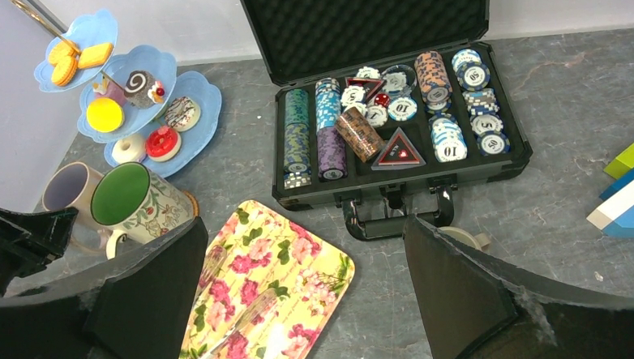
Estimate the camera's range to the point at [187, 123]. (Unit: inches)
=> 25.8 in
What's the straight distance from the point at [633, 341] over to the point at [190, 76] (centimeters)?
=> 77.8 cm
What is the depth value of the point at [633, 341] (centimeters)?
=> 4.9 cm
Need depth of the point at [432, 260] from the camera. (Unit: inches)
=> 4.6 in
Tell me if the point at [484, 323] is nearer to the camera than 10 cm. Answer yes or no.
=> yes
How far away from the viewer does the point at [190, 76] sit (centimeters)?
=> 72.3 cm
